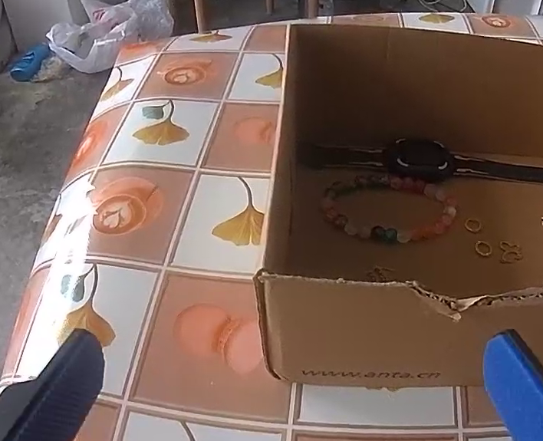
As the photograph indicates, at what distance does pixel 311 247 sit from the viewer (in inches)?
12.29

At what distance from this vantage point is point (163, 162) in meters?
0.388

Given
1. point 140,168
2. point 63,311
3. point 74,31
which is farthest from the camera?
point 74,31

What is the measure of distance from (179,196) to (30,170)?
91.5cm

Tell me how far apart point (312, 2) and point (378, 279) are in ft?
3.894

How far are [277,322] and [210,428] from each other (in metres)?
0.098

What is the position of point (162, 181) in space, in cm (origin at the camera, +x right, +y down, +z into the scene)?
(-8.7, -3.1, 37.3)

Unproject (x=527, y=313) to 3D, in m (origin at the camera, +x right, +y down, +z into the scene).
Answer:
(0.105, 0.039, 0.172)

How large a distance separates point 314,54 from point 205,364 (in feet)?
0.729

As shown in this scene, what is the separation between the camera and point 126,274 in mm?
315

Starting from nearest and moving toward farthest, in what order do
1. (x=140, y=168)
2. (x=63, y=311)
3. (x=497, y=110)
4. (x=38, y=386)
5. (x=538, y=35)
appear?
(x=38, y=386) < (x=63, y=311) < (x=497, y=110) < (x=140, y=168) < (x=538, y=35)

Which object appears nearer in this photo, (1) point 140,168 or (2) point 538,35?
(1) point 140,168

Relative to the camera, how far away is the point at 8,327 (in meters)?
0.810

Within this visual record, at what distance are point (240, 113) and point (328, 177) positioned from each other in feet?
0.414

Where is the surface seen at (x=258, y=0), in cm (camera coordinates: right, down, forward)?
(-5.3, -83.3, 165.5)

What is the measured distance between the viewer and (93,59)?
1.278m

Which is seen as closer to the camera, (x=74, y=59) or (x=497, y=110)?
(x=497, y=110)

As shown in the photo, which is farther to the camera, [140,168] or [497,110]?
[140,168]

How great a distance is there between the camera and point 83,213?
35.7 cm

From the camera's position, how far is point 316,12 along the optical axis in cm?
130.3

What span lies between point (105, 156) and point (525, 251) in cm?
35.6

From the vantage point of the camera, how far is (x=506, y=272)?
11.67 inches

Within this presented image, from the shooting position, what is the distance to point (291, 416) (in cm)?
24.9
